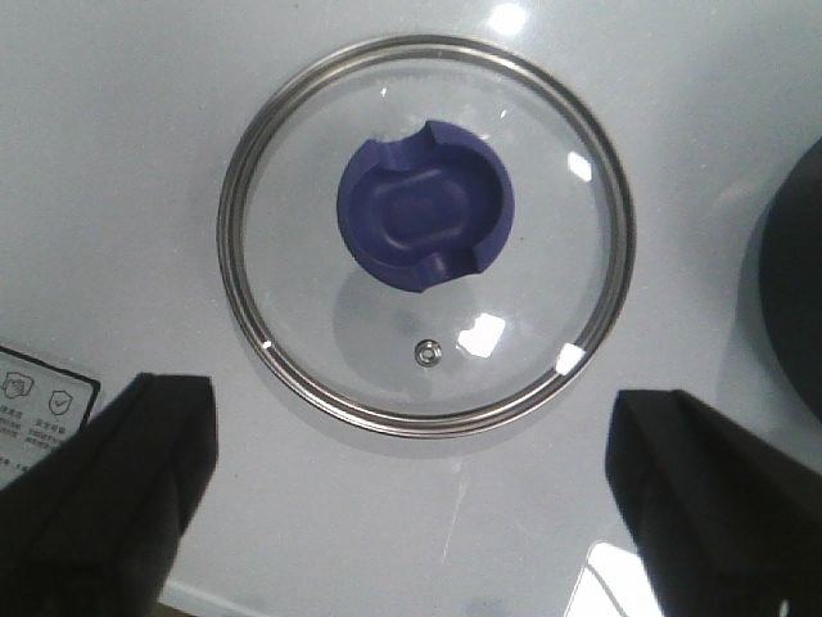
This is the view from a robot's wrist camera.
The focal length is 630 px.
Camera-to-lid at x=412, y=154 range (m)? 0.222 metres.
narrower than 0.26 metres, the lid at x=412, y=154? Yes.
